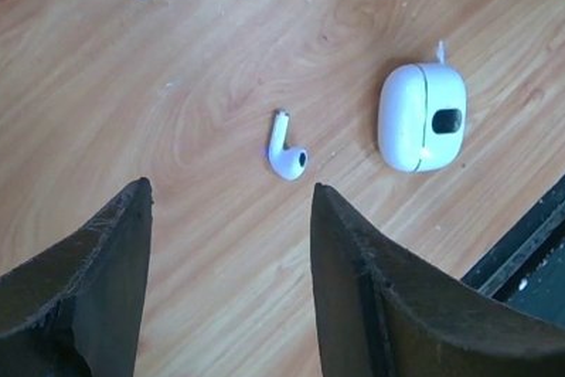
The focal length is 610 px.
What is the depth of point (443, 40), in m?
0.318
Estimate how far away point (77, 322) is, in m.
0.074
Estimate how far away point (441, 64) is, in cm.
30.1
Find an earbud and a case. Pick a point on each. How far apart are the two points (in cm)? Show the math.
Earbud: pixel (283, 160), depth: about 28.6 cm
Case: pixel (422, 116), depth: about 29.2 cm
Offset across the image: about 7.0 cm
Depth offset = 29.2 - 28.6 = 0.6 cm
Total distance = sqrt(offset across the image^2 + depth offset^2) = sqrt(7.0^2 + 0.6^2) = 7.0 cm
